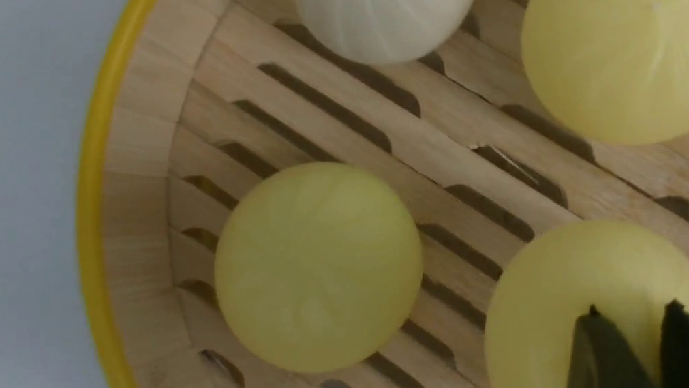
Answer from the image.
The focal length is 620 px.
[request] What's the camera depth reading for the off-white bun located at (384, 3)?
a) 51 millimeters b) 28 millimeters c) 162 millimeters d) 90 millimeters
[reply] c
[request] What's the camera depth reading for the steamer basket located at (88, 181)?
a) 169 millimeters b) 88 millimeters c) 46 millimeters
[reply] a
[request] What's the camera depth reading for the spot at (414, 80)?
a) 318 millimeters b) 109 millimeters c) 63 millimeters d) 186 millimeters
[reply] d
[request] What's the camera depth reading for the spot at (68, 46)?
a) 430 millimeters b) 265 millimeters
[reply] b
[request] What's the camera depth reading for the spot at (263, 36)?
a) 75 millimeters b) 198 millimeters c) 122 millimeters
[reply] b
